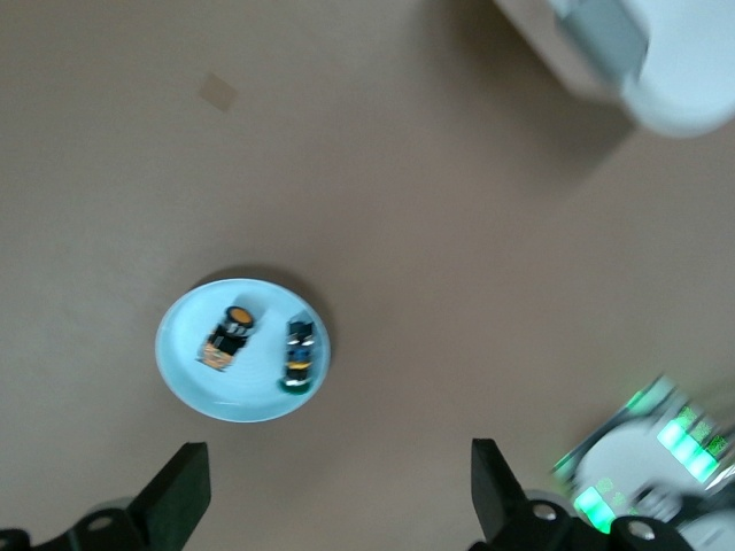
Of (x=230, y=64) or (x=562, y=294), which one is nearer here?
(x=230, y=64)

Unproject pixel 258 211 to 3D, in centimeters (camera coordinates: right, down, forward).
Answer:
(-11.5, -7.1, 45.8)

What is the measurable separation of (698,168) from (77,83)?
0.64 metres

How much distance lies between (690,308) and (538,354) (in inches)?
8.20

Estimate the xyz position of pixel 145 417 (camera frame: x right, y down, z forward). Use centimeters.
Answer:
(-27.3, 16.6, 53.5)

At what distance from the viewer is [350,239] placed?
1.577 feet

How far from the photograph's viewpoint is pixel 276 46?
403mm

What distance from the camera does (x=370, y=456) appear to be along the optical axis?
1.966 ft

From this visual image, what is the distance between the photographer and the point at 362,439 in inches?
23.09

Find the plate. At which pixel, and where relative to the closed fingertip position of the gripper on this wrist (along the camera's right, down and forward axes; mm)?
[185,374], offset (-206, 48, 352)

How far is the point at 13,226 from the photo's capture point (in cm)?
43.4

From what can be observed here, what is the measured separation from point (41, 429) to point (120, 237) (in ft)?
0.89

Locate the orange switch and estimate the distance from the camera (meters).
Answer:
[230,334], 0.470 meters

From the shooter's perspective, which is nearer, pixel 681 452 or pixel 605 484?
pixel 605 484

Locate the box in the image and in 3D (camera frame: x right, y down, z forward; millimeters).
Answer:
(678,56), at (212, -154, 304)

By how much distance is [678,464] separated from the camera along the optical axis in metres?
0.59

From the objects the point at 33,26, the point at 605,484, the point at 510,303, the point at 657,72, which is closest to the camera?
the point at 657,72

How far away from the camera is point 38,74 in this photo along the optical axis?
1.275 feet

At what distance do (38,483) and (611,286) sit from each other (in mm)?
753

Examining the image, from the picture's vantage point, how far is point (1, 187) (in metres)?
0.42
